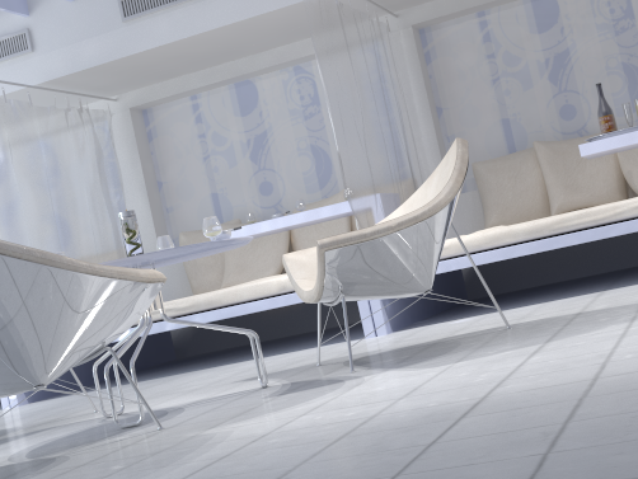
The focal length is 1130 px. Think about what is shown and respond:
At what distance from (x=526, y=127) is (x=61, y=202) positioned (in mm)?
3128

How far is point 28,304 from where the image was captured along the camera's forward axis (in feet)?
9.58

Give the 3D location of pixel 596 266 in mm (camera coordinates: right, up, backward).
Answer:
(1774, -170, -7253)

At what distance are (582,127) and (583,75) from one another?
341 mm

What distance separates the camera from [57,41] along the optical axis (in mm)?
7340

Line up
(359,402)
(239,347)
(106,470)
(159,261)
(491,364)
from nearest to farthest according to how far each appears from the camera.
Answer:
(106,470) < (359,402) < (491,364) < (159,261) < (239,347)

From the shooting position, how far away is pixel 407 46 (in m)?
7.60

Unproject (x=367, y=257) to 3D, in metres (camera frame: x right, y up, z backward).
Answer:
(0.17, -0.06, -3.86)

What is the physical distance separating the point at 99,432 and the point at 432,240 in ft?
4.30

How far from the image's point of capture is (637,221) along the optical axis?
17.1 feet

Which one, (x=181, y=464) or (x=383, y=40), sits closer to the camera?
(x=181, y=464)

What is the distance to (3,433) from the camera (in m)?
4.53

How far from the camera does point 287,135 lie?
8.12 metres

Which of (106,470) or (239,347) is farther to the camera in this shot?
(239,347)

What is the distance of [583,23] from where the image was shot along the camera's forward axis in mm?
7415

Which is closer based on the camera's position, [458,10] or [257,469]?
[257,469]

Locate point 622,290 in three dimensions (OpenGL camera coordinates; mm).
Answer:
(1374, -230, -5151)

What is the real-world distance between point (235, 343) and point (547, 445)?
638 cm

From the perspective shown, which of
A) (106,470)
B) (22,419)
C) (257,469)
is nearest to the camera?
(257,469)

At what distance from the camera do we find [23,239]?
680 cm

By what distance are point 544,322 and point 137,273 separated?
1.79m

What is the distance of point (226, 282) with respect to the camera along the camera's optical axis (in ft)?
25.6

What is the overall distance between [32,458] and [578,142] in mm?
4790
